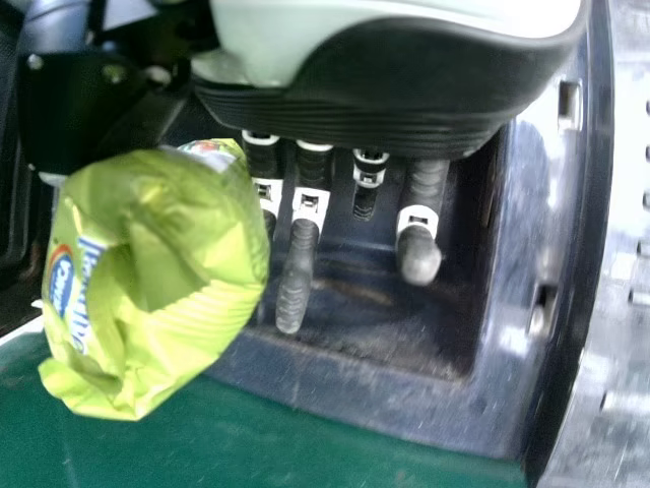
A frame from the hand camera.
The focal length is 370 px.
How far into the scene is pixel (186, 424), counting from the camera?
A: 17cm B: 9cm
A
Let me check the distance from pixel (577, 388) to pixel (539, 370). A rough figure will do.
3cm.
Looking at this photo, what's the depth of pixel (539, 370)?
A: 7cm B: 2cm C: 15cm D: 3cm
C
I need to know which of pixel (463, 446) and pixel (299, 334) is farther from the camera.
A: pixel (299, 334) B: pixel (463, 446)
A
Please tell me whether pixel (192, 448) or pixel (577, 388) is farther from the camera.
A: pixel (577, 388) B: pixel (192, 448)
B
